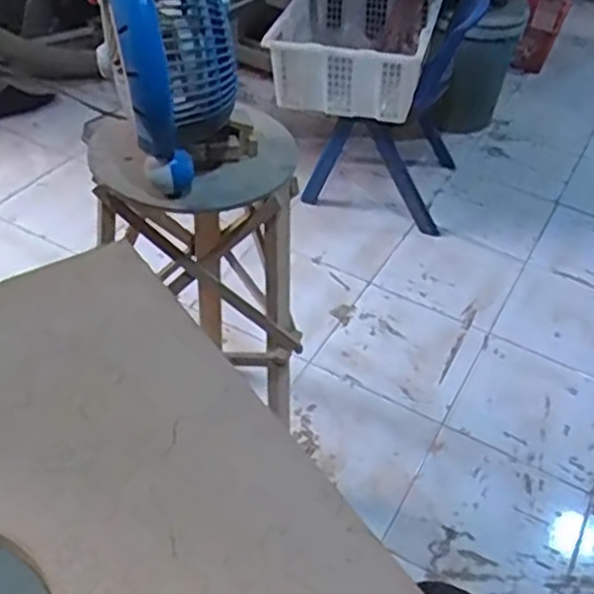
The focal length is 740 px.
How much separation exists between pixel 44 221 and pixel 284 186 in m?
1.09

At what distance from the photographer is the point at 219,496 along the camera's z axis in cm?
51.0

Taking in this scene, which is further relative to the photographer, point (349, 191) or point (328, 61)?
point (349, 191)

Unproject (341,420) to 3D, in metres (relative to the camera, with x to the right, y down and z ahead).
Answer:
(0.085, 0.235, 1.412)

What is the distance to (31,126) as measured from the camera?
2214mm

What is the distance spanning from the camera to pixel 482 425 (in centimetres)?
144.5

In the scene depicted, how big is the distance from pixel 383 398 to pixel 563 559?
1.421 ft

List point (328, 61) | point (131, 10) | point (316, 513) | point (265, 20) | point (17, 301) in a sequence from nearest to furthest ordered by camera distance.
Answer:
point (316, 513) < point (17, 301) < point (131, 10) < point (328, 61) < point (265, 20)

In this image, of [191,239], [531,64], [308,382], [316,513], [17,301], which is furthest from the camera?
[531,64]

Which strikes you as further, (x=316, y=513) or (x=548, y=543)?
(x=548, y=543)

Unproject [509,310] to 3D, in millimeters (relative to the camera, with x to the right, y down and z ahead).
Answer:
(496, 32, 1718)

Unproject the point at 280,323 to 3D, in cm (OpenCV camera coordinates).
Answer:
(-2.3, 3.7, 106.1)

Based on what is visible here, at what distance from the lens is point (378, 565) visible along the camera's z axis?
1.561ft

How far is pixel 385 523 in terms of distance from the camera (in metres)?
1.29

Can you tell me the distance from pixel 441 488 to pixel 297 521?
88.8 cm

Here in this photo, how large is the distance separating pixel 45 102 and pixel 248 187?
1655 millimetres

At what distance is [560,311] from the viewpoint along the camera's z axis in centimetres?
172.6

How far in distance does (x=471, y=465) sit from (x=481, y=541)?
154 millimetres

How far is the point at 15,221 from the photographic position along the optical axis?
1.84 metres

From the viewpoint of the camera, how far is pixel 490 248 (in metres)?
1.87

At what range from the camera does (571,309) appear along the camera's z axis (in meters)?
1.73

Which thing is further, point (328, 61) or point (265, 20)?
point (265, 20)

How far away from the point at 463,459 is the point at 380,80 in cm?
83.6
